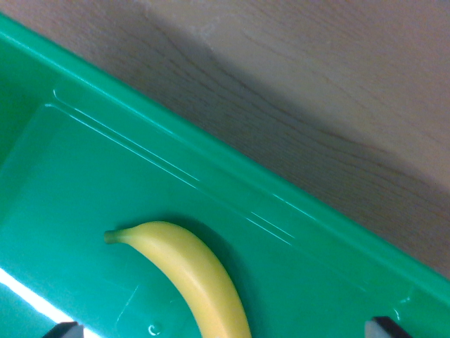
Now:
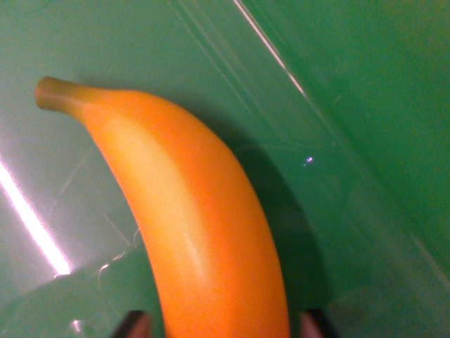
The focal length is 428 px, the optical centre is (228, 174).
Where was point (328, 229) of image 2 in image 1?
[238, 241]
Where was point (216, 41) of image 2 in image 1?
[164, 187]
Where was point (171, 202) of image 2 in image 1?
[174, 260]
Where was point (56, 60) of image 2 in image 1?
[103, 222]
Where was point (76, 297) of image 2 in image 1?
[150, 313]
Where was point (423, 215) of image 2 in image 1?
[270, 220]
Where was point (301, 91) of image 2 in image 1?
[205, 193]
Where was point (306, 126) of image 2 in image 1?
[212, 206]
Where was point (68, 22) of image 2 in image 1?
[101, 205]
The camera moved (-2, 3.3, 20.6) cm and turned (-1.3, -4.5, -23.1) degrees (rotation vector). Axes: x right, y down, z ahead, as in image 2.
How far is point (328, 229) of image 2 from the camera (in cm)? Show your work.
Same point in image 1: (238, 241)
Lens distortion: small
With the camera's turn undone = (238, 241) rotated by (1.3, 4.5, 23.1) degrees = (246, 237)
Disparity in x = 246 - 328 = -82 px
Pixels from centre = 246 - 228 = 18 px
Depth = (focal length · move right - pixels from centre · move ahead) / disparity = (428 · (-2) - 18 · 20.6) / (-82) = (-856 - 370.8) / (-82) = -1226.8 / (-82) = 15.0 cm
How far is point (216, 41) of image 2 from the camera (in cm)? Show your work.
Same point in image 1: (164, 187)
Lens distortion: small
With the camera's turn undone = (164, 187) rotated by (1.3, 4.5, 23.1) degrees = (199, 158)
Disparity in y = 158 - 41 = 117 px
Pixels from centre = 158 - 174 = -16 px
Depth = (focal length · move down - pixels from centre · move ahead) / disparity = (428 · 3.3 - (-16) · 20.6) / 117 = (1412.4 - (-329.6)) / 117 = 1742 / 117 = 14.9 cm
